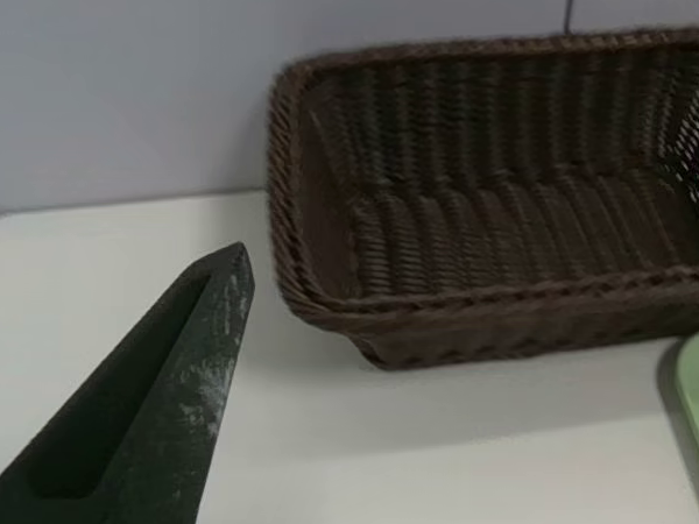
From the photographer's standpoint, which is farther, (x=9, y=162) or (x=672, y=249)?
(x=9, y=162)

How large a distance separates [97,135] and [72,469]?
45.9 cm

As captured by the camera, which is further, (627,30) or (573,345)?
(627,30)

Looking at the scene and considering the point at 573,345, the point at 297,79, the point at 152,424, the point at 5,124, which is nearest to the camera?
the point at 152,424

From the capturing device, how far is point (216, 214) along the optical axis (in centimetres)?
54.0

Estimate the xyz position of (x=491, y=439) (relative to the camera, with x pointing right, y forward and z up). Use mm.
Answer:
(78, 401, -97)

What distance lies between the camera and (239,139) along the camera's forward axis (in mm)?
519

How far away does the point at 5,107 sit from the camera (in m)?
0.493

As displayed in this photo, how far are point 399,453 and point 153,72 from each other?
0.270 meters

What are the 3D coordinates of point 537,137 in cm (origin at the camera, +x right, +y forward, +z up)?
(12.7, 49.2, 8.3)

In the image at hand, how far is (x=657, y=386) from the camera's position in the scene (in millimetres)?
408

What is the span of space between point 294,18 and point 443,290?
182mm

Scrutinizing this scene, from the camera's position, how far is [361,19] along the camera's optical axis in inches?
17.91

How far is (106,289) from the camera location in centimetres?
50.4

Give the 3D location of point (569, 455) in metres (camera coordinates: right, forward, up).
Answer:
(0.118, 0.387, -0.104)

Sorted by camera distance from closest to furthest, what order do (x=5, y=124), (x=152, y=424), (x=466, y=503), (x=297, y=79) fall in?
(x=152, y=424) < (x=466, y=503) < (x=297, y=79) < (x=5, y=124)

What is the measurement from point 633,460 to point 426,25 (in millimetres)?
281

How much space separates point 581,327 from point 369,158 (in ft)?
0.610

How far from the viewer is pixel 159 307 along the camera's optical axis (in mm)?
105

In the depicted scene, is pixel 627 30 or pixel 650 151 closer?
pixel 627 30

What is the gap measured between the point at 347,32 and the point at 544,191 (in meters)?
0.167

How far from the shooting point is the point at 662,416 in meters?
0.395

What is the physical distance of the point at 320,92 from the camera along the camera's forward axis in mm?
463
